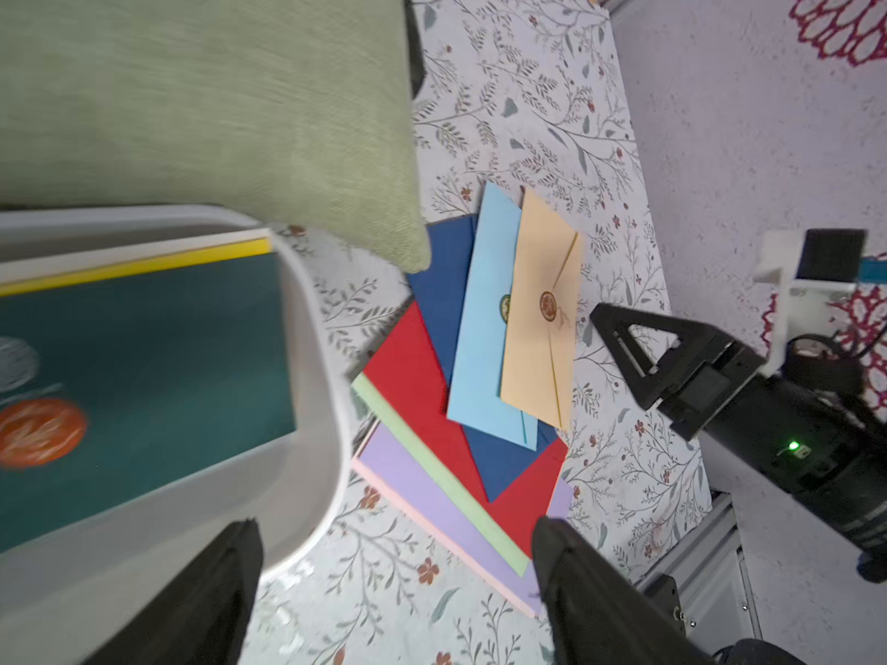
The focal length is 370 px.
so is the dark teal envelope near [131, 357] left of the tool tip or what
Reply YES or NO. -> YES.
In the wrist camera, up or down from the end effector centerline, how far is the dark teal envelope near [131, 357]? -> Roughly 8 mm up.
